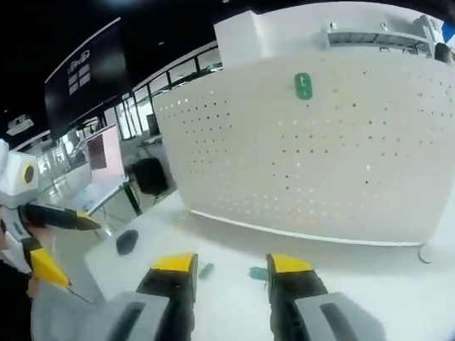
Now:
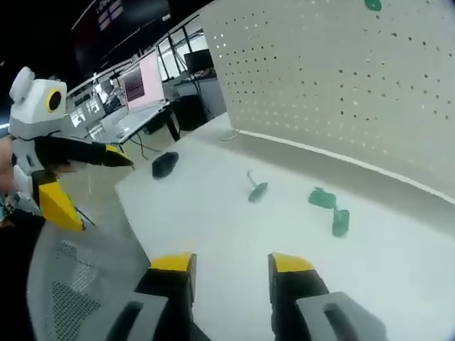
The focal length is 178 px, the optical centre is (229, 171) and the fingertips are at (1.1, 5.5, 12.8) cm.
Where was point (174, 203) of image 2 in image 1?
[137, 279]
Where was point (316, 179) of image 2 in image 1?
[260, 256]
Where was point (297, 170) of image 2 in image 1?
[242, 248]
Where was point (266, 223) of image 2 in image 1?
[215, 299]
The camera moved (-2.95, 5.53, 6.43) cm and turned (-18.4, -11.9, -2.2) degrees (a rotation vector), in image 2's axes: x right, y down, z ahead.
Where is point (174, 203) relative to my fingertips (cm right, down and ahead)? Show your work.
Match in image 1: (137, 279)
Lens distortion: too large to triangulate
Depth ≈ 34.6 cm
Right of the camera ≈ -11.2 cm
Down from the camera ≈ 6.6 cm
From the fingertips = (right, down, depth) − fingertips = (-11.2, 6.6, 34.6) − (1.1, 5.5, 12.8) = (-12.3, 1.1, 21.8) cm
Would closing now pinch that exact spot? no
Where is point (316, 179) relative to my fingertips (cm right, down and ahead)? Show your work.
Match in image 1: (260, 256)
Lens distortion: too large to triangulate
Depth ≈ 29.8 cm
Right of the camera ≈ 16.0 cm
Down from the camera ≈ 1.5 cm
From the fingertips = (right, down, depth) − fingertips = (16.0, 1.5, 29.8) − (1.1, 5.5, 12.8) = (14.9, -4.0, 17.0) cm
Would closing now pinch that exact spot? no
